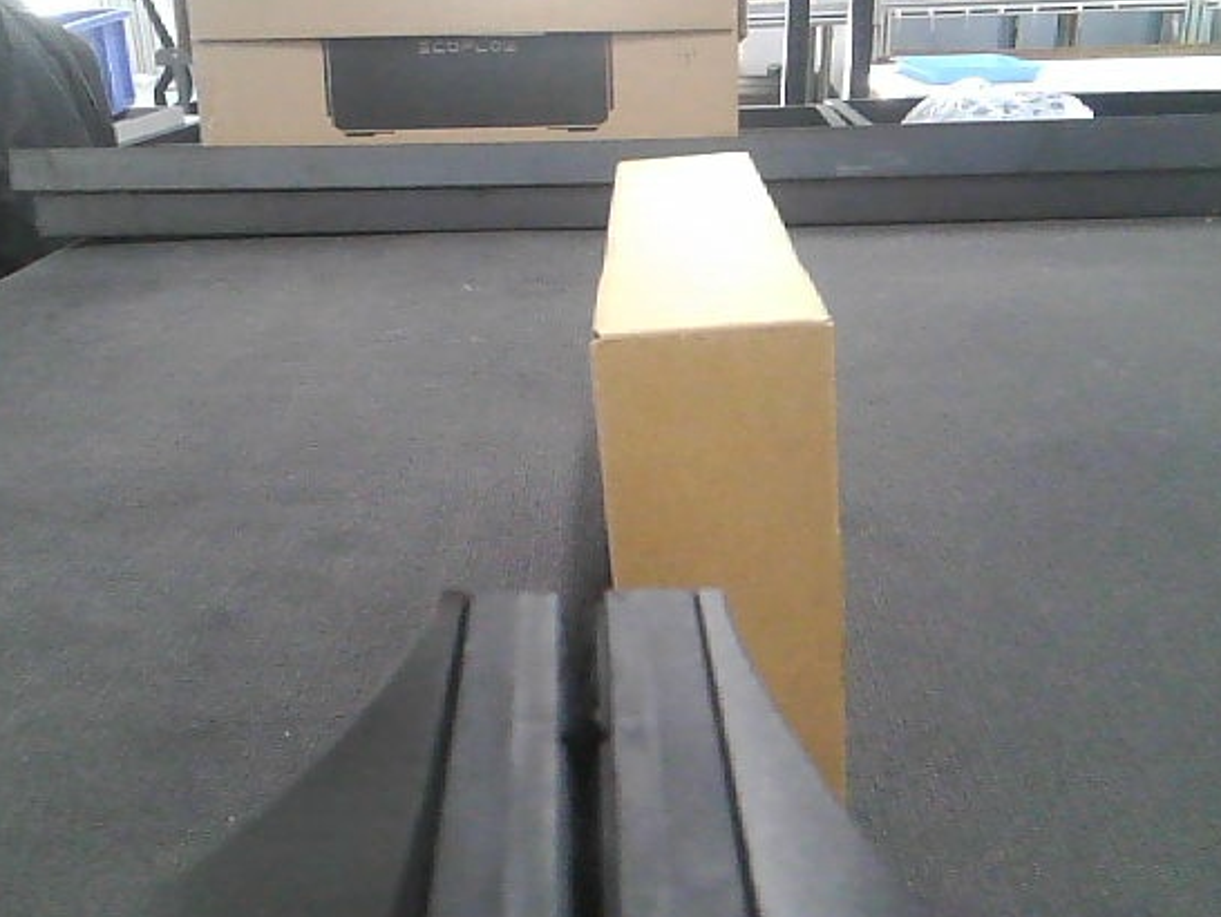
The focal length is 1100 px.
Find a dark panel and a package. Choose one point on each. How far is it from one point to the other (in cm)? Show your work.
Dark panel: pixel (470, 86), depth ~ 97.9 cm
Package: pixel (718, 401), depth ~ 23.5 cm
Gap across the image ~ 26.8 cm
Depth gap = 97.9 - 23.5 = 74.4 cm
Total distance = sqrt(gap across the image**2 + depth gap**2) = sqrt(26.8**2 + 74.4**2) = 79.1 cm
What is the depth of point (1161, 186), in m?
0.911
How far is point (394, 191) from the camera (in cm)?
95.4
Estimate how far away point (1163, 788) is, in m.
0.314
